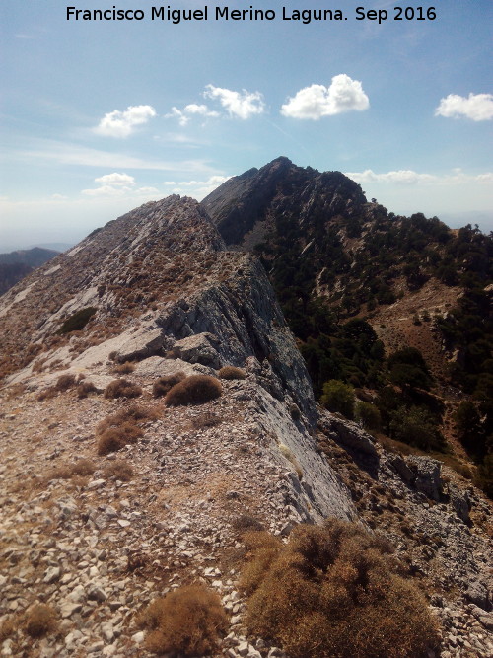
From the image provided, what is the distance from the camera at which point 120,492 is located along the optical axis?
444 inches

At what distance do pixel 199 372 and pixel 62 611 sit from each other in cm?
1308

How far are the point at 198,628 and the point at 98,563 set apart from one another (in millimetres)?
3282

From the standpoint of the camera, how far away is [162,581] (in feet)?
26.2

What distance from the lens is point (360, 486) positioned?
24625 millimetres

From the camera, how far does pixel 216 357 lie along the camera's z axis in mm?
22797

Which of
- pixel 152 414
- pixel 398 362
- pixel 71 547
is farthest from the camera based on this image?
pixel 398 362

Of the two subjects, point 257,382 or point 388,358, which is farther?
point 388,358

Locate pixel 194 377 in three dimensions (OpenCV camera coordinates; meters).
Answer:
(-2.63, 2.46, 17.92)

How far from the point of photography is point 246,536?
29.7ft

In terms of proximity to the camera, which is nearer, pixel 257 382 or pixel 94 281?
pixel 257 382

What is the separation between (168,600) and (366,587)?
4.06 meters

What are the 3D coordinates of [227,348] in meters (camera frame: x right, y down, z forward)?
(-1.46, 1.49, 26.67)

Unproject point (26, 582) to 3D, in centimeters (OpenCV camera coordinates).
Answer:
(-493, 567, 789)

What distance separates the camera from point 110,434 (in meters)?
14.2

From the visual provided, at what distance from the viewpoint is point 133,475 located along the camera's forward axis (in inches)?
482

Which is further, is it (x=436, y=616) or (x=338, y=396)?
(x=338, y=396)

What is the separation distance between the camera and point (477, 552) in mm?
23359

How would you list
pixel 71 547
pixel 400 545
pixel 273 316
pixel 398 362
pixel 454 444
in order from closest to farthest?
pixel 71 547, pixel 400 545, pixel 273 316, pixel 454 444, pixel 398 362

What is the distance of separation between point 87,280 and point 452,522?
2015 inches

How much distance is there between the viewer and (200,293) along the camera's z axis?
31312mm

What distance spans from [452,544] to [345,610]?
21049 millimetres

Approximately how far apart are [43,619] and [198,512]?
4256 mm
